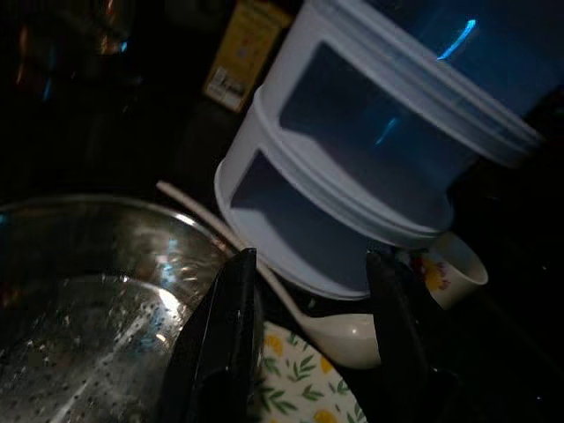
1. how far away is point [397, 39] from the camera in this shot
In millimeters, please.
225mm
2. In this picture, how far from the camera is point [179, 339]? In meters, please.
0.075m
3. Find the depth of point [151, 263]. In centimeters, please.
24.1cm
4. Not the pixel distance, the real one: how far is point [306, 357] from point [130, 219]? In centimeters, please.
17.0cm
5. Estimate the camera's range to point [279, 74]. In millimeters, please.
304mm
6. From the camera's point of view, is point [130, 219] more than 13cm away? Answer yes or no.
yes
